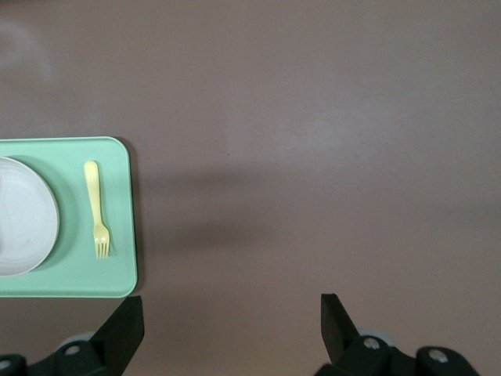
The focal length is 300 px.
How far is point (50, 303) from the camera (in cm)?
52.0
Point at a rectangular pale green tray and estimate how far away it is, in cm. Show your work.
Position in the image: (72, 273)
Edges: (68, 138), (68, 296)
Size in the image = 296 − 138 = 158 px
Real size ≈ 26.8 cm
Depth = focal length × real size ÷ size in the image = 300 × 26.8 ÷ 158 = 50.9 cm
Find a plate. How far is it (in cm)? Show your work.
Position in the image: (28, 207)
Edges: (29, 168), (29, 270)
Size in the image = 270 − 168 = 102 px
Real size ≈ 17.4 cm
Depth = focal length × real size ÷ size in the image = 300 × 17.4 ÷ 102 = 51.2 cm
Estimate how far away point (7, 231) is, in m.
0.507
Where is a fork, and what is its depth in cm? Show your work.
Position in the image: (102, 234)
Edges: (91, 161), (104, 257)
Size in the image = √((104 − 91)² + (257 − 161)²) = 97 px
Real size ≈ 16.0 cm
Depth = focal length × real size ÷ size in the image = 300 × 16.0 ÷ 97 = 49.5 cm
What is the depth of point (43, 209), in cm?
50.0
